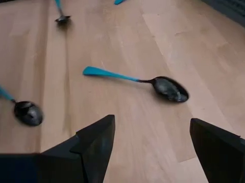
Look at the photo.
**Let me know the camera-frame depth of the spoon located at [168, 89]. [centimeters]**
26.1 centimeters

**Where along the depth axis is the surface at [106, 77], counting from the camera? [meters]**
0.313 meters

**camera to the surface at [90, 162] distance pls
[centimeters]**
6.7 centimeters

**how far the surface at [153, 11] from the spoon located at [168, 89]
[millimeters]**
247 millimeters

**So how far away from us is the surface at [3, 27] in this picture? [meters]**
0.456 meters

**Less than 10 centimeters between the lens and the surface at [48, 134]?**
nope

